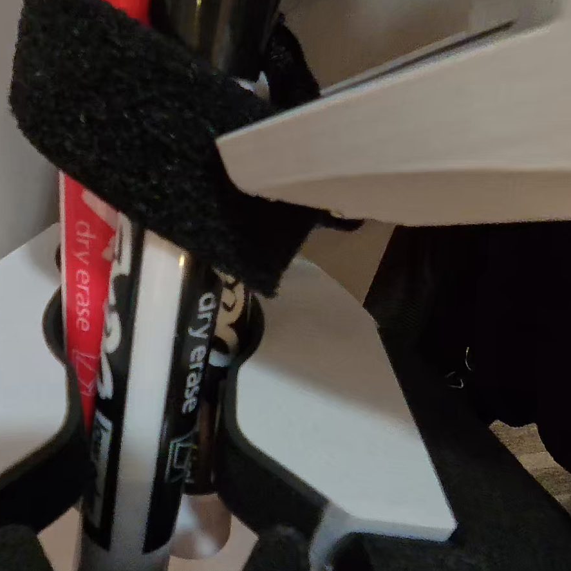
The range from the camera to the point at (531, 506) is 0.08 m.
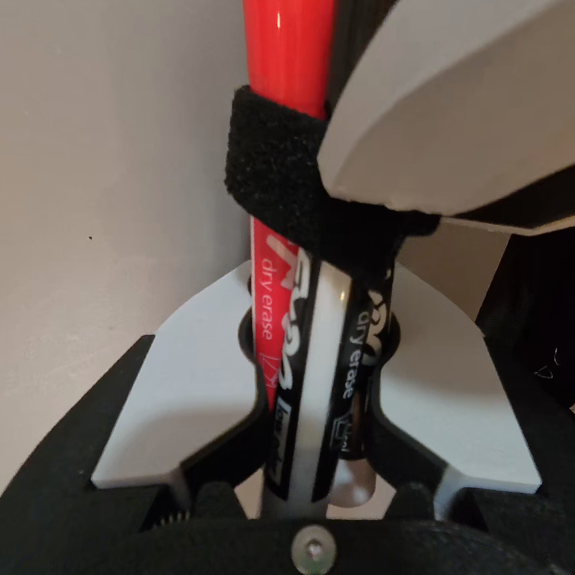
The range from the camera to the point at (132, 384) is 0.08 m.
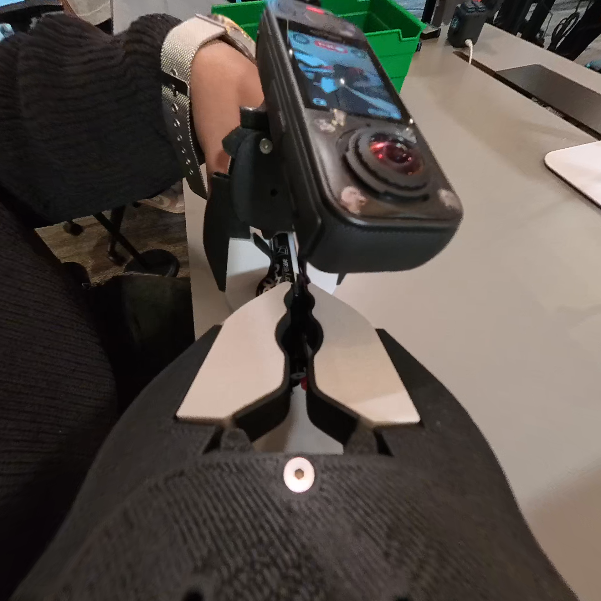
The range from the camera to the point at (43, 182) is 0.21 m.
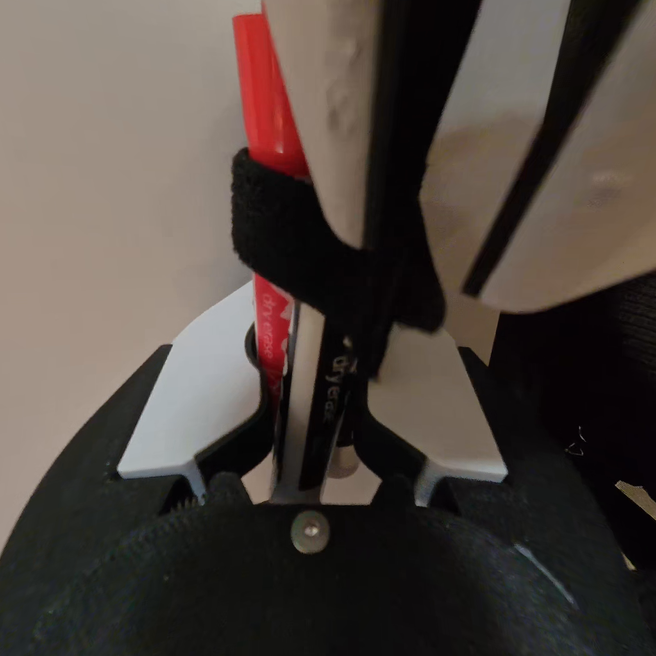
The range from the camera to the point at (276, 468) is 0.09 m.
